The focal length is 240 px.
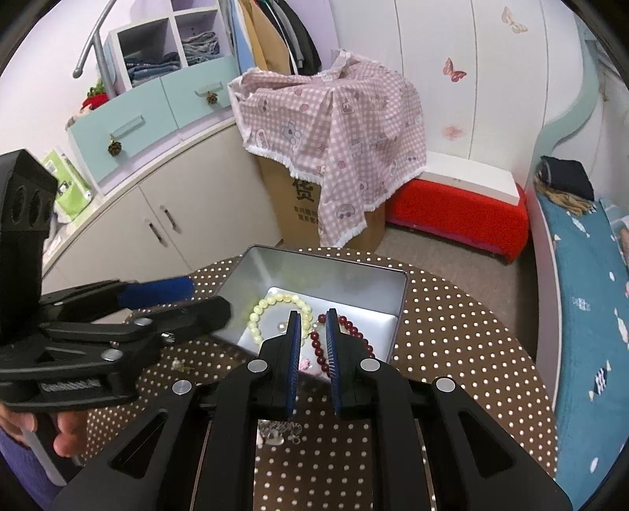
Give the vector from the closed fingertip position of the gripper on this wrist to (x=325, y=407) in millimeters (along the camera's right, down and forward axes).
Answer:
(12, 82, 44)

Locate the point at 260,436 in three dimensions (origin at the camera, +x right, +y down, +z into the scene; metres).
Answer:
(-0.040, 0.142, 0.159)

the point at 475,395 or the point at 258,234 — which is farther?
the point at 258,234

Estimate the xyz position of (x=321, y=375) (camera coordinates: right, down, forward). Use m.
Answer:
(0.011, 0.096, 0.192)

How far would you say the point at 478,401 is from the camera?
14.2 cm

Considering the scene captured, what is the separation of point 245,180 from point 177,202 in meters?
0.328

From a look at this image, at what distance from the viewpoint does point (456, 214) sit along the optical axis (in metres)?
1.005

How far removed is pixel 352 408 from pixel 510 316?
119.2 cm

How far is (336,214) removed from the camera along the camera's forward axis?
2.467ft

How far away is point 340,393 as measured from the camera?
69 millimetres

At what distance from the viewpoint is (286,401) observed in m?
0.067

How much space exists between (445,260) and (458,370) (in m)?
1.112

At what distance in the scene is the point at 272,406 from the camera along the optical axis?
6.5 centimetres

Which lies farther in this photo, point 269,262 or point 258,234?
point 258,234

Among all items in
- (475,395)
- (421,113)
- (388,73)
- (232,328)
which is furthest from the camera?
(421,113)

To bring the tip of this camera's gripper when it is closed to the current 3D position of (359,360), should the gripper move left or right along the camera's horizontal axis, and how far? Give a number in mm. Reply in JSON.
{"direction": "right", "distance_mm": 17}

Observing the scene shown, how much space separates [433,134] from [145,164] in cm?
140.0

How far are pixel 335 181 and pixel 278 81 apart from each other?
21.73 inches

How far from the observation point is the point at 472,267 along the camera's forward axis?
3.437ft

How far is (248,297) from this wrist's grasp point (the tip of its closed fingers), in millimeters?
119

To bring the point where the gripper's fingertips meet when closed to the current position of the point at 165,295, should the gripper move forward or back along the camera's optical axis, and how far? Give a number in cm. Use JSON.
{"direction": "forward", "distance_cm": 2.2}

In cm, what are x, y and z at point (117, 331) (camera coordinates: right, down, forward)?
(-7.7, 2.8, 7.3)

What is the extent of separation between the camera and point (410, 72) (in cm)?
90.3

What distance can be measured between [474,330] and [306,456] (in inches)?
7.34

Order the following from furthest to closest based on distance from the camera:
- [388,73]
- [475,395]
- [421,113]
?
1. [421,113]
2. [388,73]
3. [475,395]

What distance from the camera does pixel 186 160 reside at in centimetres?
72.3

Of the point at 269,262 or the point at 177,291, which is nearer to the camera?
the point at 177,291
